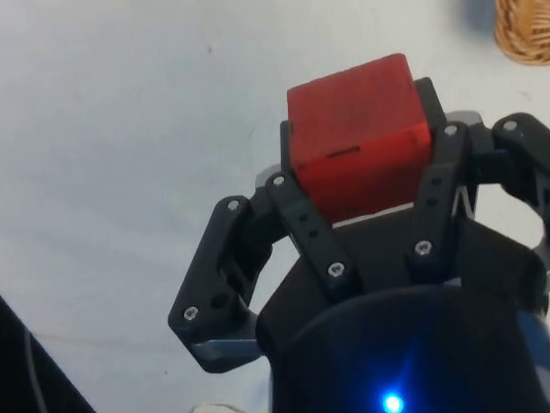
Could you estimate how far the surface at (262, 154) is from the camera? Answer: Depth: 53.1 centimetres.
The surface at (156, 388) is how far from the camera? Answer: 79.3 centimetres.
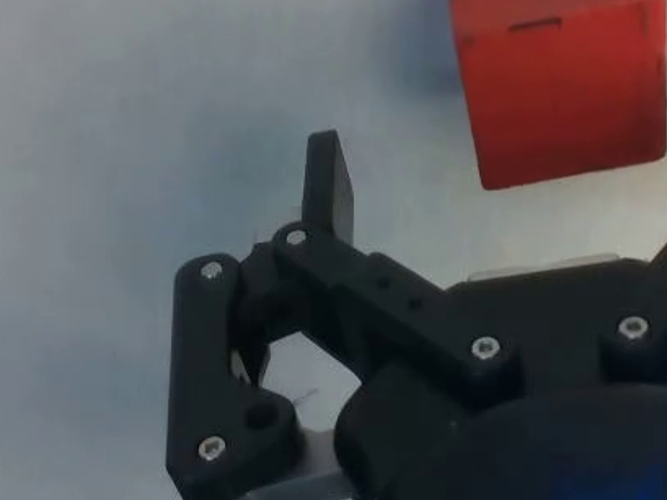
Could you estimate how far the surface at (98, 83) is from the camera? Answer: Depth: 30.5 centimetres.
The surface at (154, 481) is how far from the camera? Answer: 44.9 centimetres.
